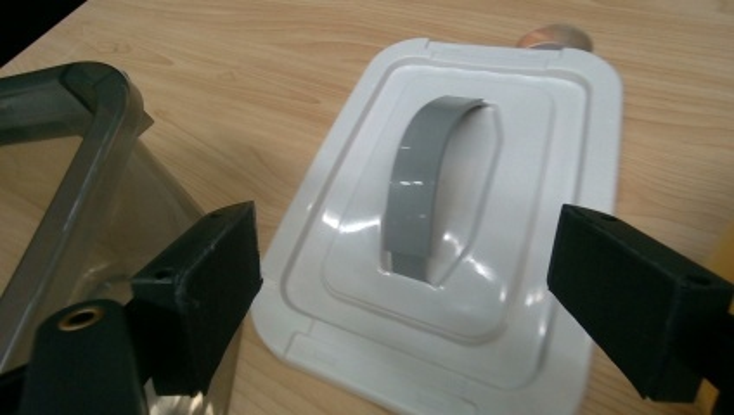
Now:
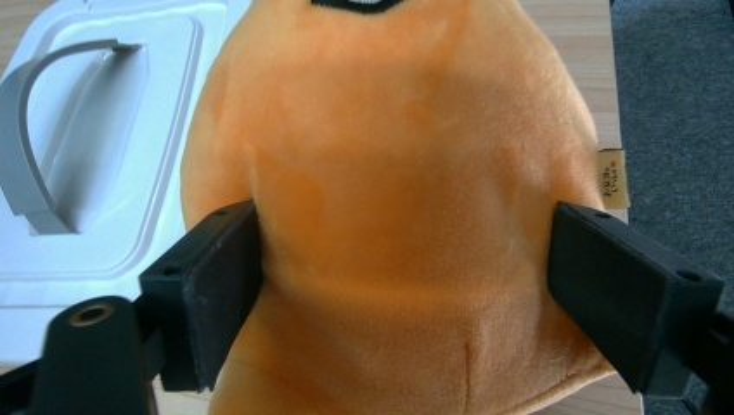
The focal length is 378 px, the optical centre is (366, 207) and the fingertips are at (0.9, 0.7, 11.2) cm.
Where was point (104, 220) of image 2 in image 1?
[460, 279]
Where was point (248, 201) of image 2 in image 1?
out of view
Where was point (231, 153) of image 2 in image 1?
out of view
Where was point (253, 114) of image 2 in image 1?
out of view
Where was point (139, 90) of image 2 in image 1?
[489, 151]
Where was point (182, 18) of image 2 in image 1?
[531, 88]
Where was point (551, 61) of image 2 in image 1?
out of view
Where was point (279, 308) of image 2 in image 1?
out of view
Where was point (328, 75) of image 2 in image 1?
out of view
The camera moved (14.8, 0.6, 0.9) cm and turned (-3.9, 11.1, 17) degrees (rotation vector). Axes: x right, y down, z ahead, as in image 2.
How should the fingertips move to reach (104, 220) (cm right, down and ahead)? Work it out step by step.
Match in image 1: (460, 279)
Lens distortion: small
Corrected for the turn = (460, 279) rotated by (3.9, -11.1, -17) degrees = (398, 232)
Parallax in x = 398 - 104 = 294 px
Pixels from centre = 398 - 366 = 32 px
Depth = (focal length × move right - pixels from centre × move ahead) / parallax = (378 × 14.8 - 32 × 0.9) / 294 = (5594.4 - 28.8) / 294 = 5565.6 / 294 = 18.9 cm
Right of the camera = (x - centre x) × depth / focal length = (104 - 366) × 18.9 / 378 = -13.1 cm
Down from the camera = (y - centre y) × depth / focal length = (220 - 207) × 18.9 / 378 = 0.7 cm
Offset = (right, down, depth) - fingertips = (-13.1, 0.7, 18.9) - (0.9, 0.7, 11.2) = (-14.0, 0.0, 7.7) cm
Is that point where the fingertips would close? no
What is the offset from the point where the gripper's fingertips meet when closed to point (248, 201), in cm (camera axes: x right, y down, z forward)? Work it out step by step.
Match in image 1: out of view, so can't triangulate
Estimated depth ≈ 9.9 cm
Right of the camera = (x - centre x) × depth / focal length = (248 - 366) × 9.9 / 378 = -3.1 cm
Down from the camera = (y - centre y) × depth / focal length = (201 - 207) × 9.9 / 378 = -0.2 cm
Offset = (right, down, depth) - fingertips = (-3.1, -0.2, 9.9) - (0.9, 0.7, 11.2) = (-4.0, -0.9, -1.3) cm
Is that point where the fingertips would close? maybe
